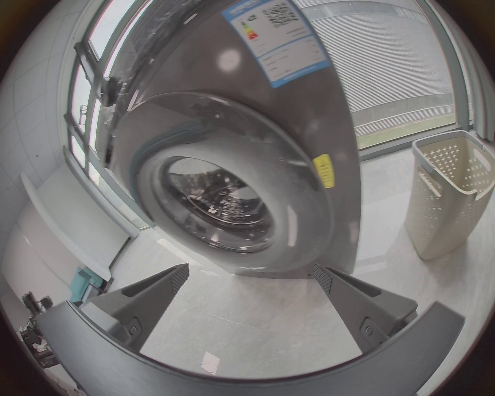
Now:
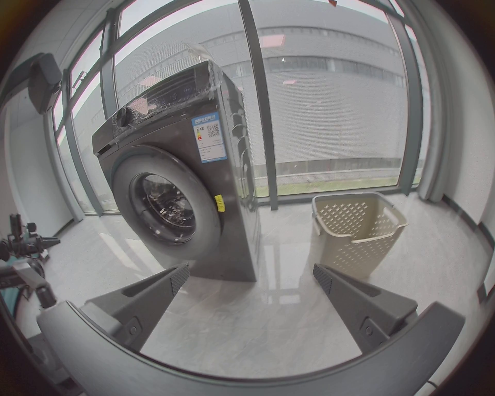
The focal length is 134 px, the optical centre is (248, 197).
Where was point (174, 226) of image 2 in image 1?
[236, 226]
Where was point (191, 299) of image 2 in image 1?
[272, 307]
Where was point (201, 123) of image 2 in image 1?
[247, 10]
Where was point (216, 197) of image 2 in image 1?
[318, 161]
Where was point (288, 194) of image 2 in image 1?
hidden
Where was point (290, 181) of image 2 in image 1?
hidden
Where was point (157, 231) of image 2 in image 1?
[214, 239]
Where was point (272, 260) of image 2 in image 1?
[364, 238]
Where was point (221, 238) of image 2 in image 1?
[319, 232]
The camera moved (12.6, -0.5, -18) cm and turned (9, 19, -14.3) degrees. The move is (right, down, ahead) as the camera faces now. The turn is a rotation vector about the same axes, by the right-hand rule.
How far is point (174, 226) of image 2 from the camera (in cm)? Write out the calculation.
In image 1: (236, 226)
Lens distortion: too large to triangulate
Depth by eye ~ 52.9 cm
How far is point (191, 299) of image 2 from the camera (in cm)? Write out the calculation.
In image 1: (272, 307)
Lens distortion: too large to triangulate
Depth by eye ~ 53.7 cm
